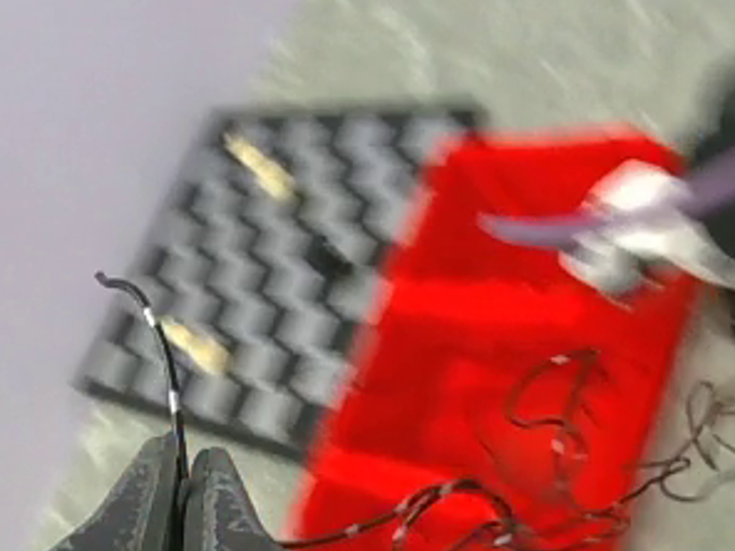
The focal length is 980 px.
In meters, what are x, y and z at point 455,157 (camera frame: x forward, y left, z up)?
(0.690, -0.058, 0.080)

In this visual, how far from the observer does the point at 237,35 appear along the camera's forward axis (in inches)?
39.53

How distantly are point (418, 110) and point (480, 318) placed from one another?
0.270 meters

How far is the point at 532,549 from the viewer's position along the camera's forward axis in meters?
0.551

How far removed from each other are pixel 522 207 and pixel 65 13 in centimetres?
44.2

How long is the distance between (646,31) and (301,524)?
443 millimetres

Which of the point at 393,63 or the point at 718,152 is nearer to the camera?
the point at 718,152

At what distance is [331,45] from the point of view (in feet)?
3.193

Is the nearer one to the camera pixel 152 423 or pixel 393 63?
pixel 152 423

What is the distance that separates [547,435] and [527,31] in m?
0.363

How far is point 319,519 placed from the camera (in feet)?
1.980

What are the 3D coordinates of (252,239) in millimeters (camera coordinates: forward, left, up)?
(854, 103, 31)

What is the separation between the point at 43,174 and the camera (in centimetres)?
84.8

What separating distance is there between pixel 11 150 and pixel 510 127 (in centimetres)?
41.9

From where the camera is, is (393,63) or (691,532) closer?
(691,532)

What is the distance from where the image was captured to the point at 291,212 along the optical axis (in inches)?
33.21

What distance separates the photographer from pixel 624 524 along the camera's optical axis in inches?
21.62

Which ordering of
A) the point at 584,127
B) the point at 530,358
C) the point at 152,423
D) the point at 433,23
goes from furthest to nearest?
the point at 433,23
the point at 152,423
the point at 584,127
the point at 530,358

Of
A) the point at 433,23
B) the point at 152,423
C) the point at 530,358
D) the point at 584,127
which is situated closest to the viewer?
the point at 530,358

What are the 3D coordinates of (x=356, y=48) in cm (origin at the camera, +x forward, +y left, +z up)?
(95.0, 1.4, 21.4)

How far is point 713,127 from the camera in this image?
366mm

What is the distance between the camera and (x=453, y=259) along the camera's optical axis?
695mm

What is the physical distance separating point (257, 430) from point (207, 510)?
0.635 meters
